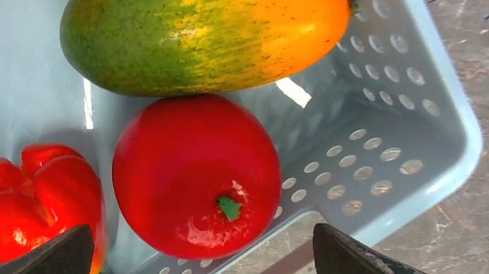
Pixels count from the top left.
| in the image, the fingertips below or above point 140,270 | Above |
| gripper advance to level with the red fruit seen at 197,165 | 18mm |
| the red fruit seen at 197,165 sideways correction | Left by 1mm |
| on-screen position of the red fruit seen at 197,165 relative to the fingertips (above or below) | Above |
